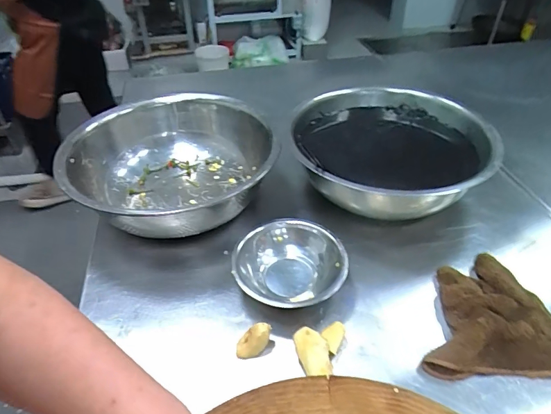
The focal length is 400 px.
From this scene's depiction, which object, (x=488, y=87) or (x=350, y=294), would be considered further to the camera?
(x=488, y=87)

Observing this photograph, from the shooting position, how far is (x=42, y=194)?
209.9 cm

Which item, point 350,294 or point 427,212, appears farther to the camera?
point 427,212

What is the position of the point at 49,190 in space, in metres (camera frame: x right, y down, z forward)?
(-1.178, -0.085, 2.089)

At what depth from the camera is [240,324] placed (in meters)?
0.580

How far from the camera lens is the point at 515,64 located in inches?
52.93

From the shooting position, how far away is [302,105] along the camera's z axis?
33.61 inches

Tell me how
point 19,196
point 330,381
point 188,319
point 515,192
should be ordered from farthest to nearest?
point 19,196 > point 515,192 > point 188,319 > point 330,381

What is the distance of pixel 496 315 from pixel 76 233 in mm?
1949

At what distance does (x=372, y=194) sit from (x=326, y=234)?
110mm

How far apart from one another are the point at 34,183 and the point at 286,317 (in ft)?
6.765

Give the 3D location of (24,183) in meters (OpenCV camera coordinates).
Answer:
(-1.349, -0.125, 2.155)

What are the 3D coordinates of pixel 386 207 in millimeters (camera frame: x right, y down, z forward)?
(191, 1, 687)

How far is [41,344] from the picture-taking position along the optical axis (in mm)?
271

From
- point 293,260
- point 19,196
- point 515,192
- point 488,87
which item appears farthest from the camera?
point 19,196

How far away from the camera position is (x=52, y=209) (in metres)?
2.013

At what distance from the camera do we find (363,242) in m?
0.696

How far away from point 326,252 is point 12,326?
0.432 meters

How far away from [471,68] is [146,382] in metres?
1.413

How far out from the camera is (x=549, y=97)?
1248 millimetres

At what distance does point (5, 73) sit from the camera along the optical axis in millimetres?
2178

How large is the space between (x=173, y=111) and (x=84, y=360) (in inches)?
27.00

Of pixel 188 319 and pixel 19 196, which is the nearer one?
pixel 188 319
